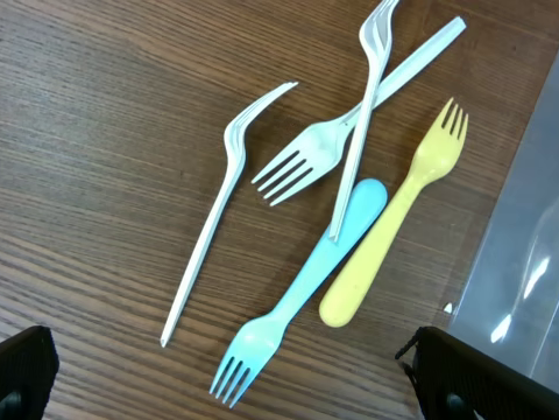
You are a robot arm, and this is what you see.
Suppose the image is a map with north at the bottom. Is the white plastic fork seen at (310, 155) north of the blue fork seen at (255, 343)? no
A gripper heading camera-right to come level with the white plastic fork seen at (310, 155) halts here. Which error is this, stopped short or overshot? stopped short
Scanning this photo from bottom to top, which of the blue fork seen at (255, 343) or the white plastic fork seen at (310, 155) do you reach last? the white plastic fork
